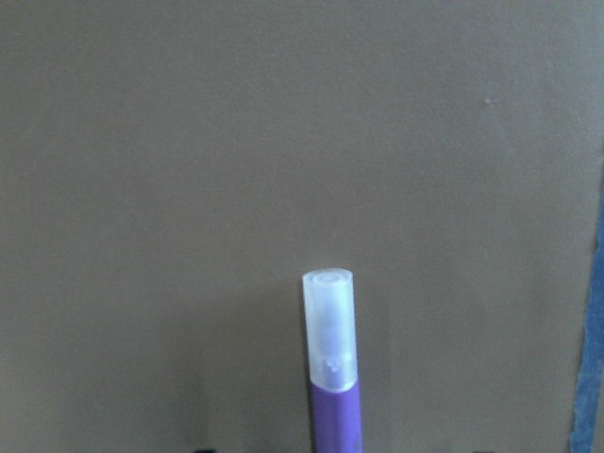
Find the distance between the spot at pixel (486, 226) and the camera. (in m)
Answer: Approximately 0.145 meters.
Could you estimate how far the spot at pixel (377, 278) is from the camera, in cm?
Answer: Approximately 14.6 centimeters.
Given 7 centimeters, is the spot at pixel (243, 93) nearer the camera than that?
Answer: No.
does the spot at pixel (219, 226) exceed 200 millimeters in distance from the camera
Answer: No.
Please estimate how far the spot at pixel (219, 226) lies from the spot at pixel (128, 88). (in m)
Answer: Approximately 0.049 meters.
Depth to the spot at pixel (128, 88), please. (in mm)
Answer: Approximately 128 millimeters.
